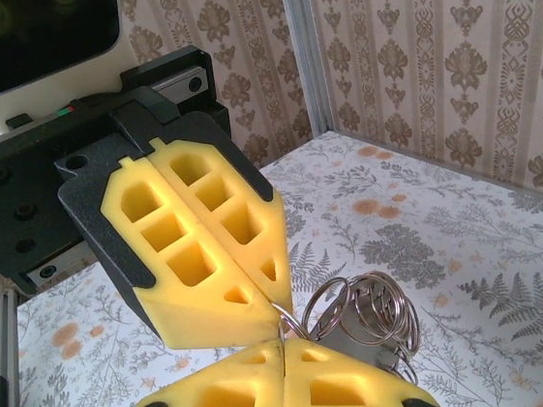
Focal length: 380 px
From this vantage point, how far off is point (x=523, y=311)? [cm] Reply in plain English. 39.0 cm, roughly.
Please identify which of point (x=201, y=203) and point (x=437, y=278) is nearest the camera. Reply in plain English. Point (x=201, y=203) is closer to the camera.
In terms of distance to the camera, which is greater: point (x=303, y=114) or point (x=339, y=248)? Reply in plain English. The farther one is point (x=303, y=114).
Depth of point (x=149, y=233) from the viewer? [cm] Reply in plain English. Roughly 10.3 cm.
Find the distance between point (x=437, y=278) and point (x=201, y=203). [cm] Reply in plain English. The distance is about 42.2 cm.
